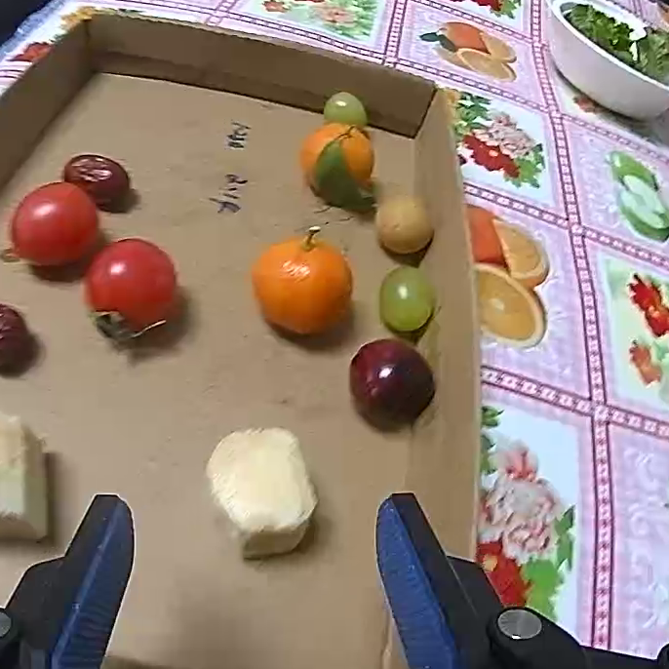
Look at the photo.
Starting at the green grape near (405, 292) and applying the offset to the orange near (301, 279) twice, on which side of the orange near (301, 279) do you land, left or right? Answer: left
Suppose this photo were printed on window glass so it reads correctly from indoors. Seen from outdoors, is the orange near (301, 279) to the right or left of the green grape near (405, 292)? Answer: right
